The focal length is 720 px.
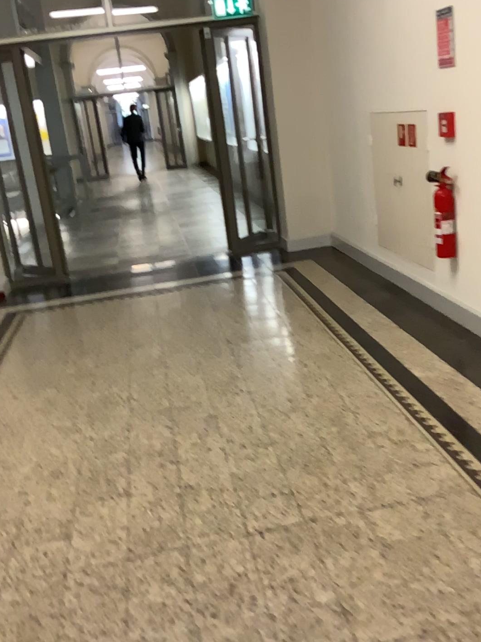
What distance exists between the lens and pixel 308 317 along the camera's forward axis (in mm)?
4776

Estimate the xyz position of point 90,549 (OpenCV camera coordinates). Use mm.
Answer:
(-508, 772, 2486)

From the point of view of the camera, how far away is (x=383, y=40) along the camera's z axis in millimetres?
4648

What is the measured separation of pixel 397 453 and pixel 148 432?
3.75ft

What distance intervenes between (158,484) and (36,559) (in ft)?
1.82

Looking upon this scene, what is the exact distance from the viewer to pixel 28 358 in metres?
4.66

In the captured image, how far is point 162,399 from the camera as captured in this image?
12.2 feet

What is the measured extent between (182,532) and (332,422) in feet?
3.08

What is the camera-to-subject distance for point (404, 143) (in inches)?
182

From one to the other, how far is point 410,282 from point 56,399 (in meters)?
2.50

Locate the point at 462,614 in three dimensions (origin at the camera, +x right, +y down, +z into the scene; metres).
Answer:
(0.60, 0.79, 1.96)

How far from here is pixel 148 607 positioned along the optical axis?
2.16 m

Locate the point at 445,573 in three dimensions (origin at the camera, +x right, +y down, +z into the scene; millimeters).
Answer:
(597, 734, 2123)

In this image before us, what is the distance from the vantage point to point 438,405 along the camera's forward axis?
3.21m

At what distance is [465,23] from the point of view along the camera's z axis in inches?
139

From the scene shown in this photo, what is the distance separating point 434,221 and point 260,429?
6.30 ft

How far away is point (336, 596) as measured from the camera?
2.09 metres
